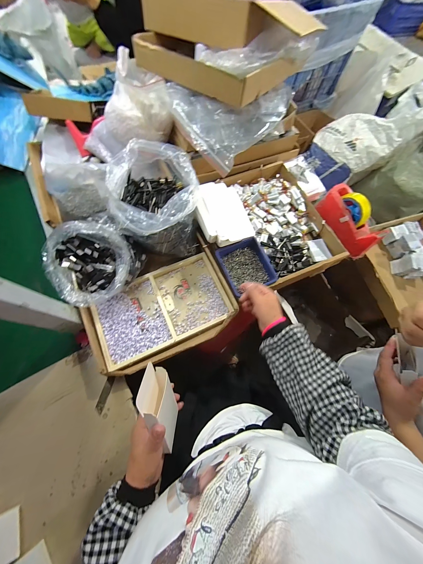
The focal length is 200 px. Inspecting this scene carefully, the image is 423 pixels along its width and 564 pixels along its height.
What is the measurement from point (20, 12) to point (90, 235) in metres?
1.562

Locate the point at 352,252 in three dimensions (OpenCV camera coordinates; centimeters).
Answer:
(41.6, -8.7, 60.4)

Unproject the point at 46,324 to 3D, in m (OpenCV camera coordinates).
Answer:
(-0.317, 0.083, 0.394)

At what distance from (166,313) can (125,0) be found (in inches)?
53.71

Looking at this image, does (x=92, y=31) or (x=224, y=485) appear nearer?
(x=224, y=485)

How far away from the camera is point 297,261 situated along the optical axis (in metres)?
0.589

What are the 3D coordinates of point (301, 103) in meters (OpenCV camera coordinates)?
(0.612, -1.215, 1.392)

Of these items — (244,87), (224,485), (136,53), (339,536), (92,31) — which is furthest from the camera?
(92,31)

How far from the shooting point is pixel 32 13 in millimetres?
1085

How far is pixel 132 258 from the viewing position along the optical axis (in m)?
0.510

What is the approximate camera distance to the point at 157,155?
0.471 m

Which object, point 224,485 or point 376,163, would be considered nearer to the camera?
point 224,485

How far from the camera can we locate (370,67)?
1222mm

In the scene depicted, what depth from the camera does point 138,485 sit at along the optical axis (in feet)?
0.952

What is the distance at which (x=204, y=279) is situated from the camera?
1.882 feet

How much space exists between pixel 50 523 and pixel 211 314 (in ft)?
1.716

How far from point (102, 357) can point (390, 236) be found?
1.054 m

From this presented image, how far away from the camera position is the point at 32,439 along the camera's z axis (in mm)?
443

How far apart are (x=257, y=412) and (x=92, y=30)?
1.620m

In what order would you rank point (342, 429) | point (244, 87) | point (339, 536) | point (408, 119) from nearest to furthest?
point (339, 536) → point (342, 429) → point (244, 87) → point (408, 119)

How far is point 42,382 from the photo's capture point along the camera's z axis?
481 mm

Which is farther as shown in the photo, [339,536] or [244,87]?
[244,87]

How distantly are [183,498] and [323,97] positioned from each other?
207.9cm
